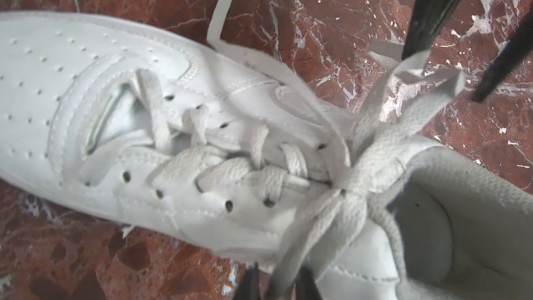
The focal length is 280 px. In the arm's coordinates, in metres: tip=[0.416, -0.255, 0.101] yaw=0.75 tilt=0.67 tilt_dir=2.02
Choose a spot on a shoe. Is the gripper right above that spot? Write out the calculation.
Shoe: at (172, 136)
Where the gripper would land: (275, 287)
Offset right in the picture ≈ -0.036 m
Offset up in the picture ≈ 0.048 m
Picture right, in the arm's axes = (cos(yaw), sin(yaw)) = (cos(0.75), sin(0.75)) = (0.732, 0.682)
Picture up, in the arm's axes = (-sin(yaw), cos(yaw)) = (-0.682, 0.732)
Move = offset right × picture right + offset up × picture up = -0.036 × (0.732, 0.682) + 0.048 × (-0.682, 0.732) = (-0.059, 0.011) m
Goal = tip + move = (0.416, -0.255) + (-0.059, 0.011) = (0.357, -0.244) m
Distance to move = √((-0.059)² + 0.011²) = 0.060 m
Lined up (within 0.02 m)? 0.060 ≥ 0.02, so no
